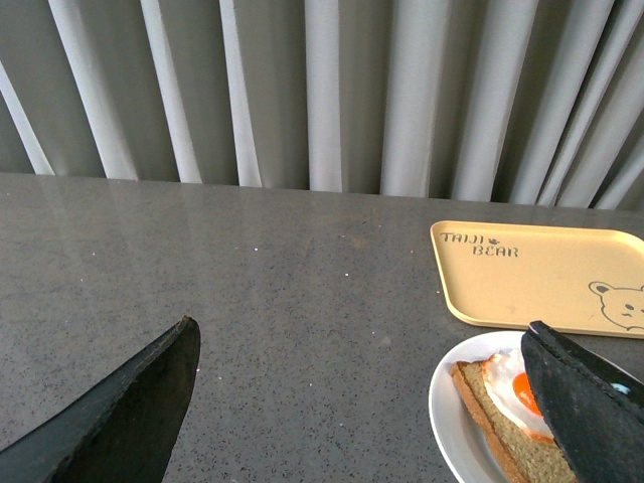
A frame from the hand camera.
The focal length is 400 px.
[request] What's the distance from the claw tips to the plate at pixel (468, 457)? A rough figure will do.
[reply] ~25 cm.
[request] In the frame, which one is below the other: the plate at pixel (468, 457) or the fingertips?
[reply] The plate at pixel (468, 457).
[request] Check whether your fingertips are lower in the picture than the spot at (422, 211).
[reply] Yes.
